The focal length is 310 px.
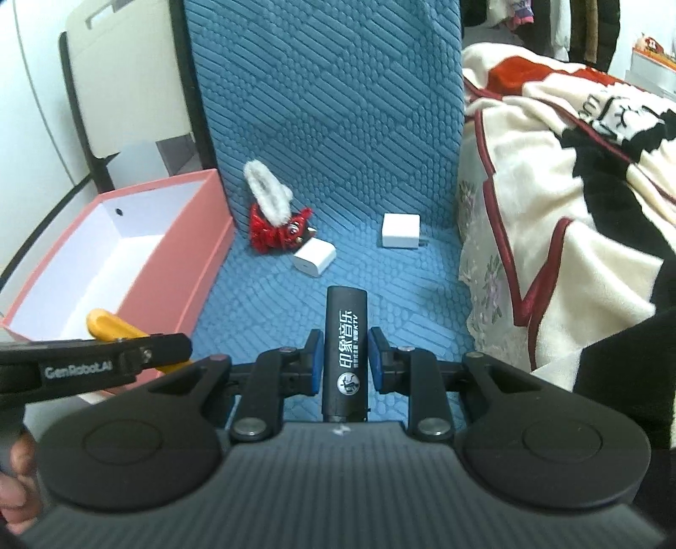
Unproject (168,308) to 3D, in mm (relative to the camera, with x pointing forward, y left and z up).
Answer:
(320, 203, -50)

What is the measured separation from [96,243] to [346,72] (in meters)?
0.56

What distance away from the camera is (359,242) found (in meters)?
0.46

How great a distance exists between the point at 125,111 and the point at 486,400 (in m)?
0.63

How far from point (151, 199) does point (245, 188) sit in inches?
7.87

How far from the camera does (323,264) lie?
419 mm

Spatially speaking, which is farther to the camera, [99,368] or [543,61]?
[543,61]

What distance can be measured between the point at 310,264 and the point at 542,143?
32.4cm

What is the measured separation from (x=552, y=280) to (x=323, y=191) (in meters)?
0.35

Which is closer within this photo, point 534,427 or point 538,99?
point 534,427

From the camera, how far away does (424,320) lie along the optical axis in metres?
0.35

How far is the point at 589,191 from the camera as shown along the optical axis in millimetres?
204

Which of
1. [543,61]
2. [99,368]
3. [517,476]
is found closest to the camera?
[517,476]

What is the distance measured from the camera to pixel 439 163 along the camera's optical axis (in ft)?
1.32

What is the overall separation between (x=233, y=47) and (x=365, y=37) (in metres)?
0.17

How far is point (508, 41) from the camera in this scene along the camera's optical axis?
111.9cm

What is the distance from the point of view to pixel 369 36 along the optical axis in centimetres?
30.7

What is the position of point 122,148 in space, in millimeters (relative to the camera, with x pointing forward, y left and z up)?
(461, 428, 228)

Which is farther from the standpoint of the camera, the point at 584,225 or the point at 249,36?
the point at 249,36

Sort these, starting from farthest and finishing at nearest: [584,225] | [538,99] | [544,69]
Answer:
[544,69], [538,99], [584,225]

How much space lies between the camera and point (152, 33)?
1.025ft

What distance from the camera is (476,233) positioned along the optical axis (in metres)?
0.35

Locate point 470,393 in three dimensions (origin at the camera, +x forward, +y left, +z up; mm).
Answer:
(77, -35, -36)
